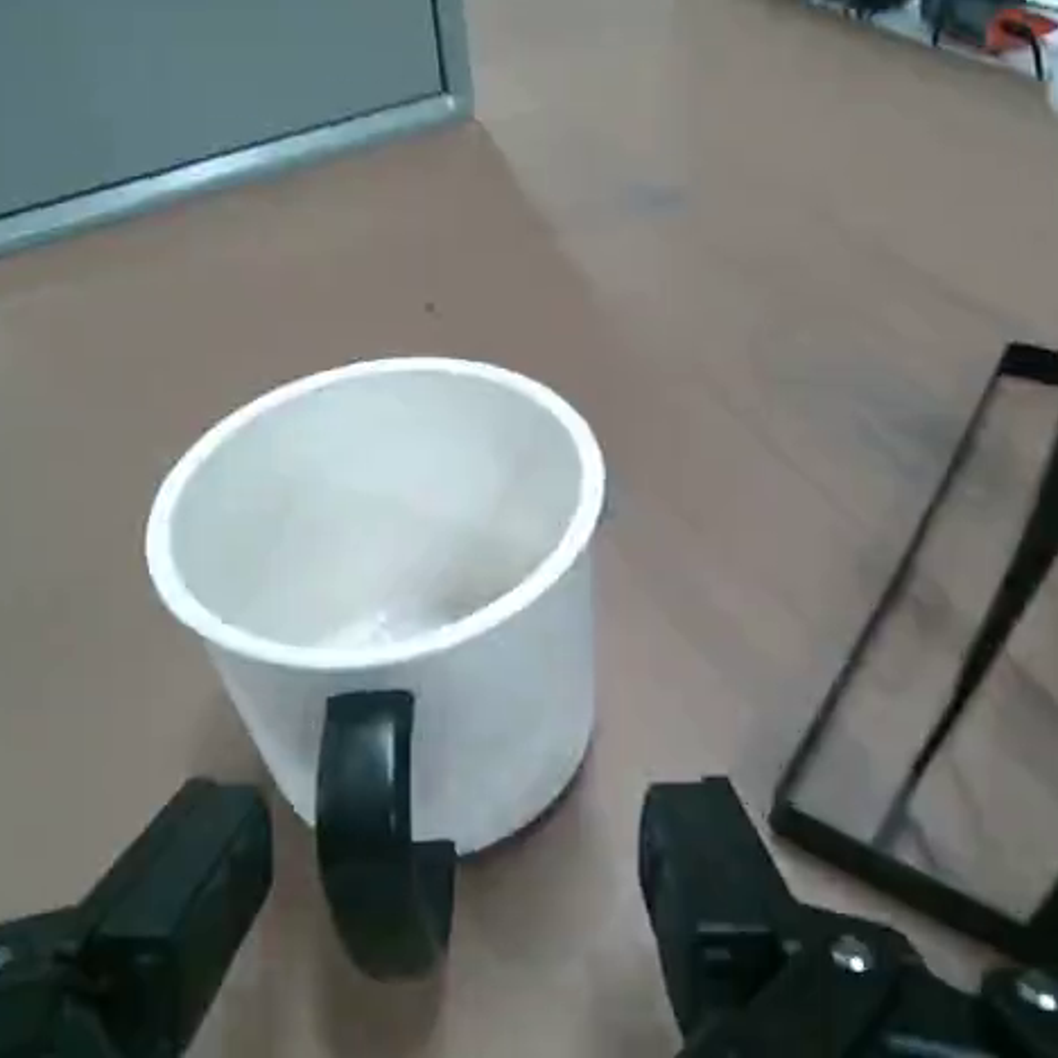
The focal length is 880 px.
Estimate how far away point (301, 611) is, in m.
0.235
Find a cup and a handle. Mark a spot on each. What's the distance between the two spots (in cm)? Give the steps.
Cup: at (367, 543), depth: about 24.1 cm
Handle: at (387, 882), depth: about 14.2 cm
Offset across the image: about 5.7 cm
Depth offset = 24.1 - 14.2 = 9.9 cm
Straight-line distance = sqrt(offset across the image^2 + depth offset^2) = sqrt(5.7^2 + 9.9^2) = 11.4 cm
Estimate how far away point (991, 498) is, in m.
0.287
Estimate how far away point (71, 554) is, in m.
0.302
